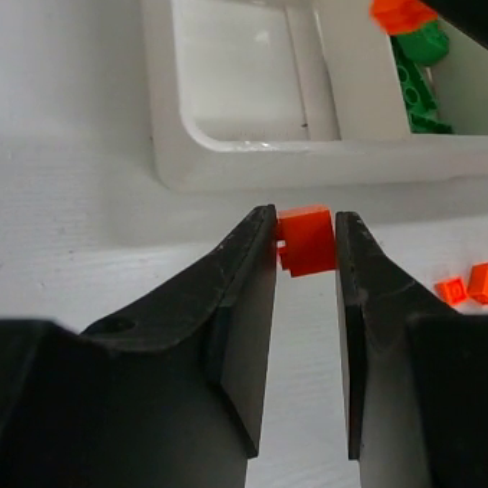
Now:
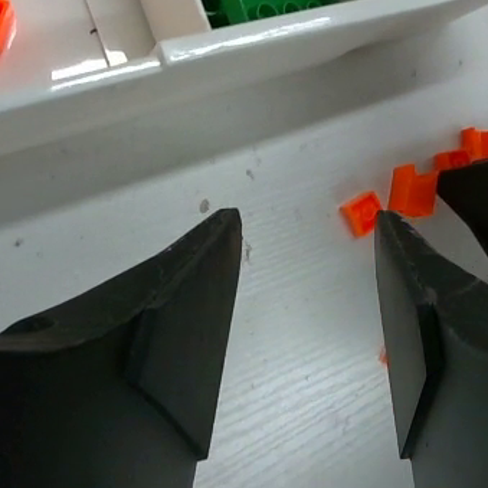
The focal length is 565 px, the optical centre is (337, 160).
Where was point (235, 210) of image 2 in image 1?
moved
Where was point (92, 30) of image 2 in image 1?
[303, 125]
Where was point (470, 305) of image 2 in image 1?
on the gripper
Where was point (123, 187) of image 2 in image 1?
hidden
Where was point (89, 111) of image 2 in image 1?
[331, 168]
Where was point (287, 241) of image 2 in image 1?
hidden
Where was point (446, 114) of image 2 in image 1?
out of view
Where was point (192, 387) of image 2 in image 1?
on the gripper
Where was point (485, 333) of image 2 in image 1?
on the gripper
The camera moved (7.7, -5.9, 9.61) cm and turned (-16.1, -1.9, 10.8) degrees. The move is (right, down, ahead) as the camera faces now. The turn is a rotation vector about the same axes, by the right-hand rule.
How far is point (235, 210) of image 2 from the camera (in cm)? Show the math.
Match in image 1: it moved, so can't triangulate
Estimated depth ≈ 14.8 cm
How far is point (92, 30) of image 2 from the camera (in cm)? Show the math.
Match in image 1: (303, 125)
Lens distortion: small
Without the rotation = (303, 125) rotated by (16.1, 1.9, -10.8) degrees = (299, -35)
Parallax in x = 299 - 92 = 207 px
Pixels from centre = 299 - 337 = -38 px
Depth = (focal length · move right - pixels from centre · move ahead) / parallax = (565 · 7.7 - (-38) · 9.61) / 207 = (4350.5 - (-365.18)) / 207 = 4715.68 / 207 = 22.8 cm
